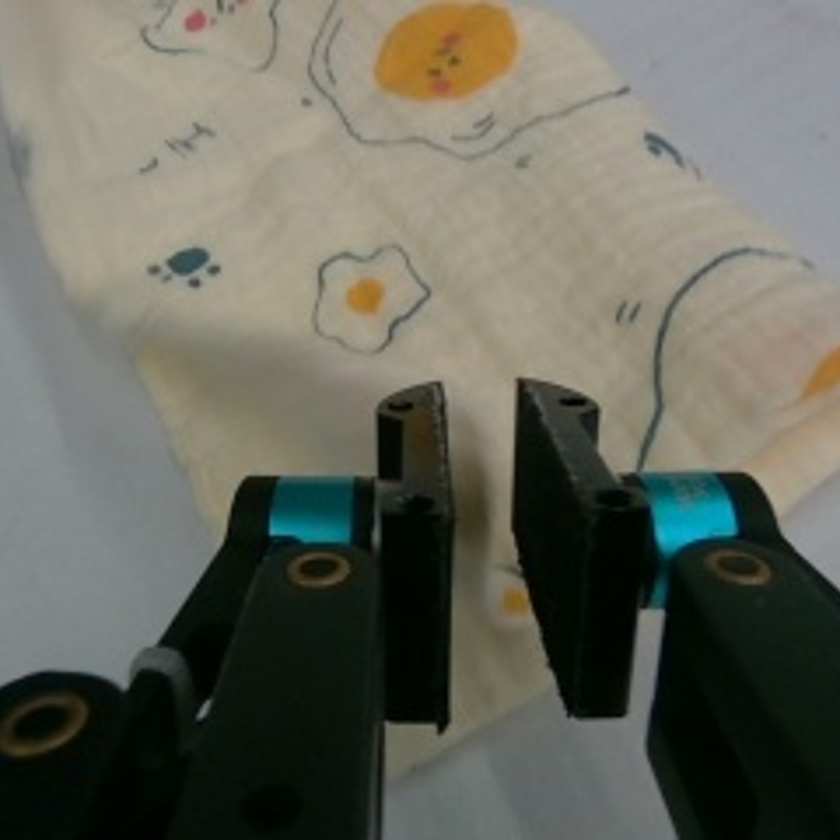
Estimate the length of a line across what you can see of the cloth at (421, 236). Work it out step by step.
Actual span ≈ 14.6 cm
Edges: (190, 482), (593, 54)
Span in the image = sqrt((593 - 190)^2 + (482 - 54)^2) = 588 px
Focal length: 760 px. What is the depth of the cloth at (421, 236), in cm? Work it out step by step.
Depth = focal length * actual span / span in the image = 760 * 14.6 / 588 = 18.9 cm
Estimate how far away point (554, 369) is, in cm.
16.2
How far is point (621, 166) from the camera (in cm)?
17.7
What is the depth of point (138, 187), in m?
0.218
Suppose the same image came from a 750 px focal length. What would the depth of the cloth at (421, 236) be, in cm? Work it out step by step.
Depth = focal length * actual span / span in the image = 750 * 14.6 / 588 = 18.6 cm
